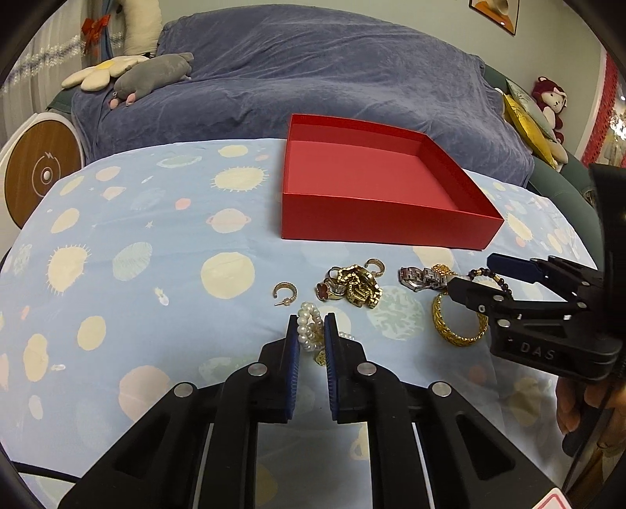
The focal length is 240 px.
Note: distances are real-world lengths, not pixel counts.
The distance of pixel column 138, row 381 from pixel column 198, row 89 is about 97.2 centimeters.
From the look of it, pixel column 138, row 381 is 11.8 centimeters from the camera.
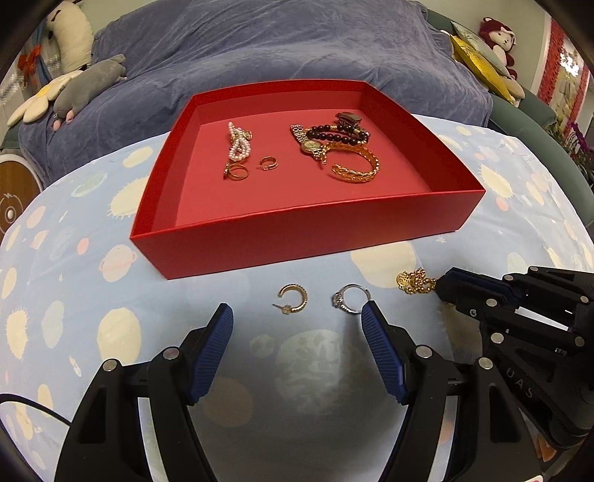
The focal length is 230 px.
The distance of pixel column 107, row 307 from pixel column 345, row 437 is about 18.2 centimeters.
From the look of it, pixel column 170, row 360 is 6.7 centimeters from the camera.
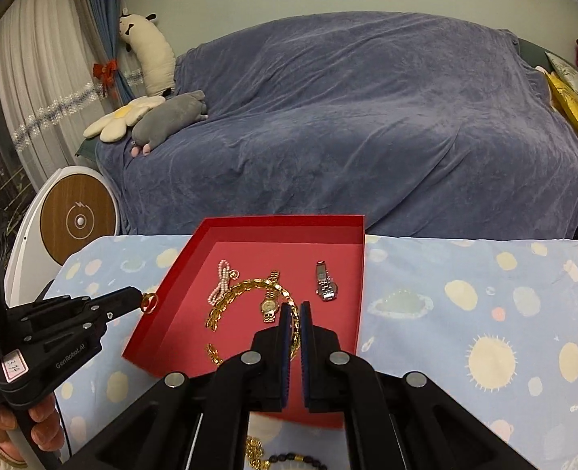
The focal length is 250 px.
The distance of pixel column 140, row 218 from pixel column 425, row 336 is about 128.3 centimeters.
From the look of it, pixel column 456, row 178 is 61.4 centimeters from the camera.
